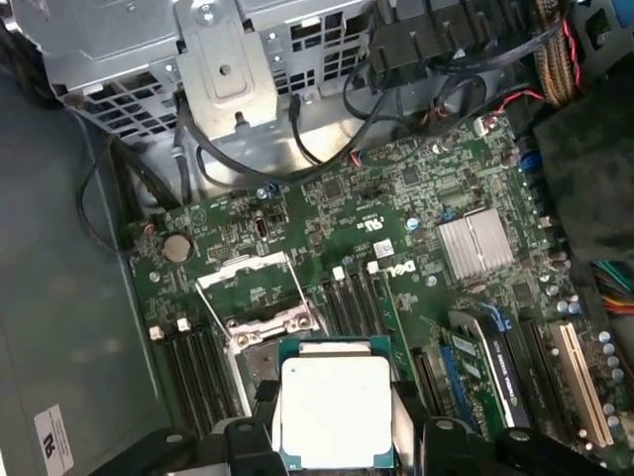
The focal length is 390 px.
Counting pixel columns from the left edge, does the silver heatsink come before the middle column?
No.

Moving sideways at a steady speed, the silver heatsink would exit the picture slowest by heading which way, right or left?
Left.

